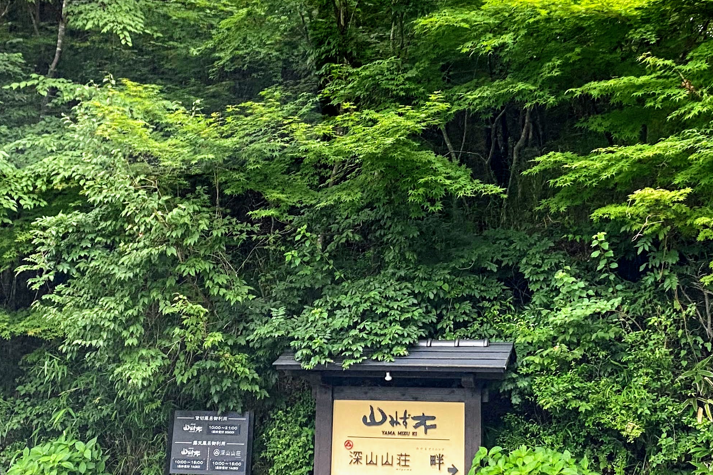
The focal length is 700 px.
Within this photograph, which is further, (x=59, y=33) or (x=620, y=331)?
(x=59, y=33)

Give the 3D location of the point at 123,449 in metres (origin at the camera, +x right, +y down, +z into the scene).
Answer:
(-2.63, 2.40, 8.09)

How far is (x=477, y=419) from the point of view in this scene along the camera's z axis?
6478 millimetres

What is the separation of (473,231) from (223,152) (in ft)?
9.73

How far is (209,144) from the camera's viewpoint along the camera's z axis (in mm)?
7249

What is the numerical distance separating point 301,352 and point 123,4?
191 inches

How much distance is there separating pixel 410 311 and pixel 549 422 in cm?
182

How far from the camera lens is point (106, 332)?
23.1ft

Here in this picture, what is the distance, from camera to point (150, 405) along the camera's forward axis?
25.4 ft

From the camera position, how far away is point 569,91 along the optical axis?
6.77 metres

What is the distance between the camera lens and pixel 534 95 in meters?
7.11

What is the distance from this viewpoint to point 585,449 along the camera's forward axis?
681 cm

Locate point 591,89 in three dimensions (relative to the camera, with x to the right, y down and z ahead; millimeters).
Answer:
(2175, -1370, 6367)

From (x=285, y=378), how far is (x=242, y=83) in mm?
3928

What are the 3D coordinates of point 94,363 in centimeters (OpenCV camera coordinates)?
(-295, 141, 804)

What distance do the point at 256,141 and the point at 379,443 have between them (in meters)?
3.32

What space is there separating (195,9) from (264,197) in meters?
2.89

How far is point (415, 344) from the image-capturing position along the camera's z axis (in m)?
6.76

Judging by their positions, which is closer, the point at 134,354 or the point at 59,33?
the point at 134,354

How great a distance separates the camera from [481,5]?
285 inches
